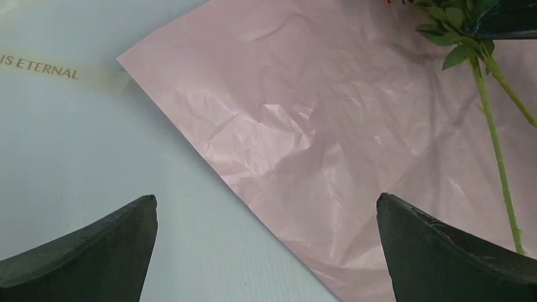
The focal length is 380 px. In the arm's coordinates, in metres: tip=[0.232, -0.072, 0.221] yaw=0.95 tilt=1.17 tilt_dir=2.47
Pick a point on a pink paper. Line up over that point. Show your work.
Pink paper: at (305, 87)
Where the gripper would land: (243, 243)
Error right in the picture: about 0.062 m
Error up in the picture: about 0.157 m
Picture right, in the arm's axes = (cos(yaw), sin(yaw)) = (cos(0.95), sin(0.95)) = (0.582, 0.813)
Picture up, in the arm's axes = (-sin(yaw), cos(yaw)) = (-0.813, 0.582)
Move = error right * picture right + error up * picture up = 0.062 * (0.582, 0.813) + 0.157 * (-0.813, 0.582) = (-0.092, 0.142) m
Target = tip + move = (0.232, -0.072) + (-0.092, 0.142) = (0.140, 0.070) m
Length of the move = sqrt((-0.092)^2 + 0.142^2) = 0.169 m
Lined up already (within 0.02 m)? 0.169 >= 0.02, so no
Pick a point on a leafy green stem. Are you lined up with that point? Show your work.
Leafy green stem: at (475, 66)
Where the gripper would land: (243, 243)
Error right in the picture: about 0.245 m
Error up in the picture: about 0.183 m
Picture right, in the arm's axes = (cos(yaw), sin(yaw)) = (cos(0.95), sin(0.95)) = (0.582, 0.813)
Picture up, in the arm's axes = (-sin(yaw), cos(yaw)) = (-0.813, 0.582)
Move = error right * picture right + error up * picture up = 0.245 * (0.582, 0.813) + 0.183 * (-0.813, 0.582) = (-0.006, 0.306) m
Target = tip + move = (0.232, -0.072) + (-0.006, 0.306) = (0.226, 0.234) m
Length of the move = sqrt((-0.006)^2 + 0.306^2) = 0.306 m
Lined up (within 0.02 m)? 0.306 >= 0.02, so no
